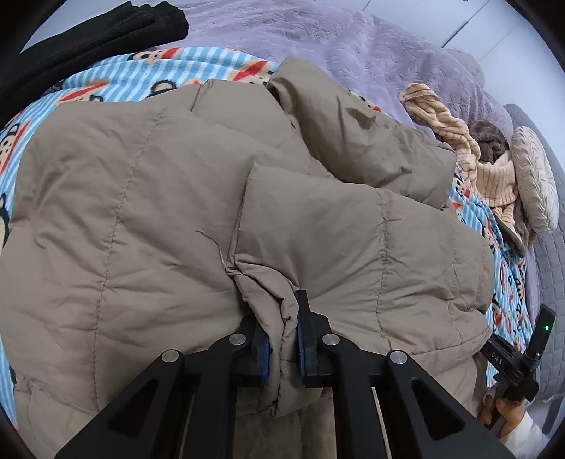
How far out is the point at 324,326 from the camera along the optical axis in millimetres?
85

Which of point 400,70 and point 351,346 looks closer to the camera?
point 351,346

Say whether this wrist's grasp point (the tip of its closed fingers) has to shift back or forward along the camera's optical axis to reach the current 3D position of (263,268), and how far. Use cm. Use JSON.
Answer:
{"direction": "back", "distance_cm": 3.0}

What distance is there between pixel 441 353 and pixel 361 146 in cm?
17.8

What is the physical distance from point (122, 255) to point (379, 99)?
486 mm

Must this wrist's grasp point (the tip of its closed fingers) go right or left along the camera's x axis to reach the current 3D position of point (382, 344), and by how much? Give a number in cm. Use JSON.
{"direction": "right", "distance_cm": 5.8}

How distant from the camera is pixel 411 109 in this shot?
0.389 metres

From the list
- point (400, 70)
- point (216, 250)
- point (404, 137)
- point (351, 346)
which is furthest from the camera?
point (400, 70)

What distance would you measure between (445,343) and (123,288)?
214 mm

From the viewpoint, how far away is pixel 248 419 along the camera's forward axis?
0.083 meters

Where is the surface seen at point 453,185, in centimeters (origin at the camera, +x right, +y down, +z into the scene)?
(35.1, -11.4, 34.1)

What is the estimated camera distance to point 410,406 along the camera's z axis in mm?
41

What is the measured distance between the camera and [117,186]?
7.8cm

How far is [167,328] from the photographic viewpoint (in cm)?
7.8

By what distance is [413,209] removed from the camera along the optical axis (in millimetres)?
151

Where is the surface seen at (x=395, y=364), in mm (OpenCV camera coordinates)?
(38, 43, 59)

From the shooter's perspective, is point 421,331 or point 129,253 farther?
point 421,331

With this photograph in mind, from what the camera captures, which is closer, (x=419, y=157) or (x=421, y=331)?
(x=421, y=331)

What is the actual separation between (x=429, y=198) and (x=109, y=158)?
266mm

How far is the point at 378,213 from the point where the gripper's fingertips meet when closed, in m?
0.080

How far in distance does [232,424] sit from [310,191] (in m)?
0.111

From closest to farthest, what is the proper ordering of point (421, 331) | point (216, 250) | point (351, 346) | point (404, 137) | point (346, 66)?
1. point (351, 346)
2. point (216, 250)
3. point (421, 331)
4. point (404, 137)
5. point (346, 66)

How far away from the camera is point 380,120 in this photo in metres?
0.177

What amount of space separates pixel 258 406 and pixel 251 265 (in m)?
0.068

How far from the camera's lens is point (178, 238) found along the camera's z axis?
89 mm

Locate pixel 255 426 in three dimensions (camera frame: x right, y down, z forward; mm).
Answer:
(-16, 99, 84)

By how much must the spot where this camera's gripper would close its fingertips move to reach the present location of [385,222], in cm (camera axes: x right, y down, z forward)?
(6.6, -4.6, 0.0)
